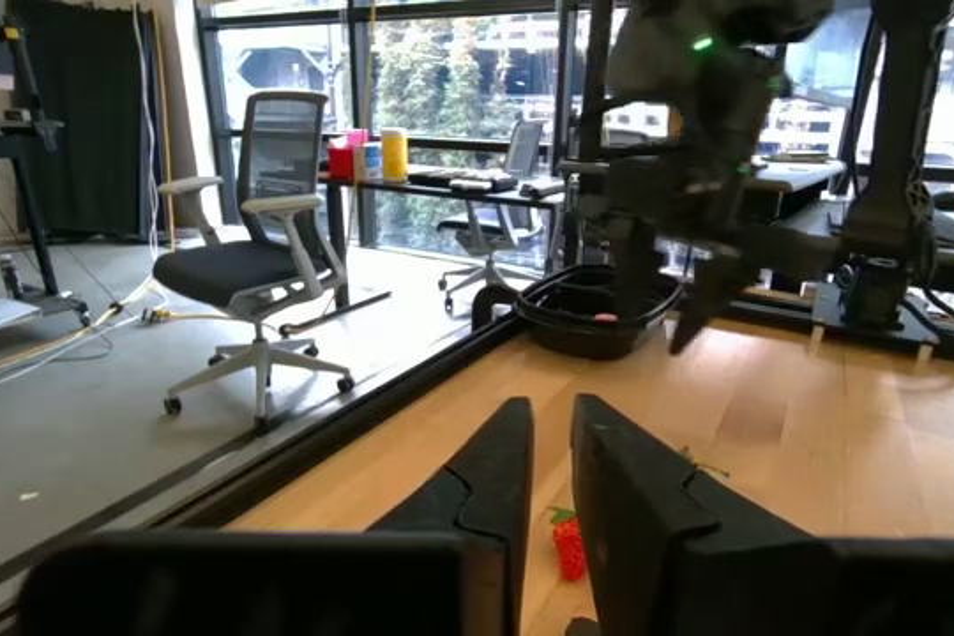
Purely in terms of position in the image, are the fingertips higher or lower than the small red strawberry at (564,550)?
Higher.
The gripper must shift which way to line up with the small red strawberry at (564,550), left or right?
Right.
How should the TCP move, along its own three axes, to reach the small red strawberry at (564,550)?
2.3 cm to the right; 16.5 cm down; 15.1 cm forward.
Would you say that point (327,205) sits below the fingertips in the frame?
No.
